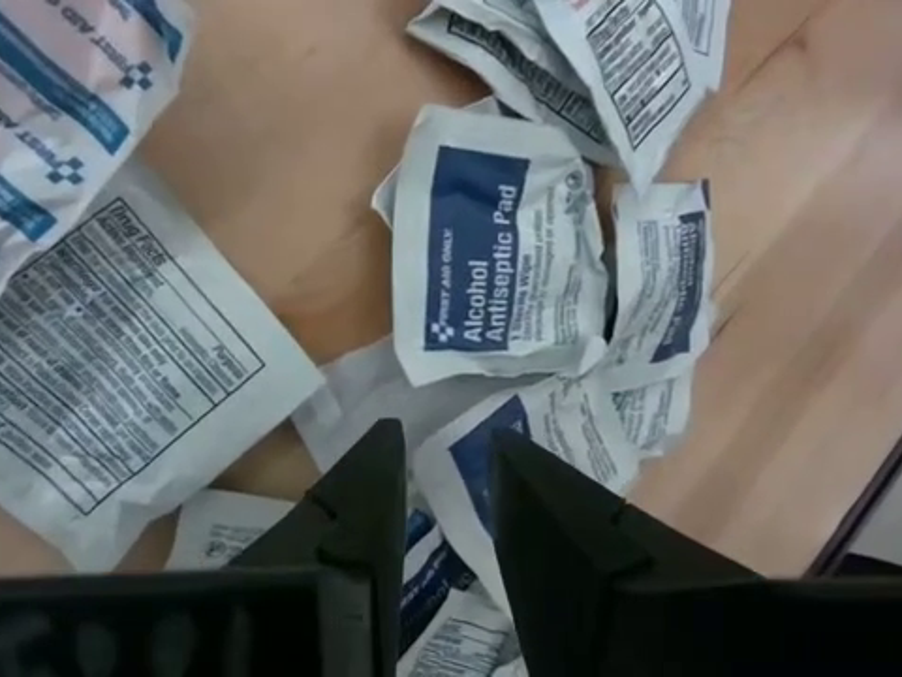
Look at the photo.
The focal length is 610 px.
Prompt: Is the blue-labelled alcohol wipe packet seen at (557, 410) to be moved right or left in the image to line up with the gripper, which stays still?
Response: left

Prompt: Does the alcohol pad packet seen at (498, 273) lie within 0.088 m of the gripper's fingertips in a direct line?
Response: yes

Prompt: Where is the alcohol pad packet seen at (498, 273) vertically in the frame compared to the blue-labelled alcohol wipe packet seen at (557, 410), up or down?
Response: up

